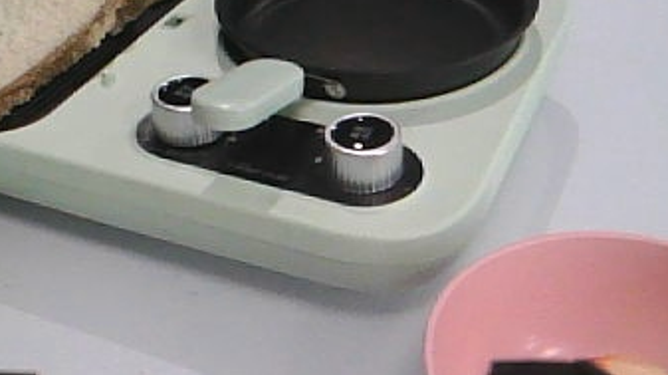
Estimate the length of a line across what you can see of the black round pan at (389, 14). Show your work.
Actual size ≈ 15.5 cm
Edge pixels: (219, 15), (534, 15)
Size in pixels = 534 − 219 = 315 px
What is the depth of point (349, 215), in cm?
38.9
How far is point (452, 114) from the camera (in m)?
0.442
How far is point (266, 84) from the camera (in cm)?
40.6
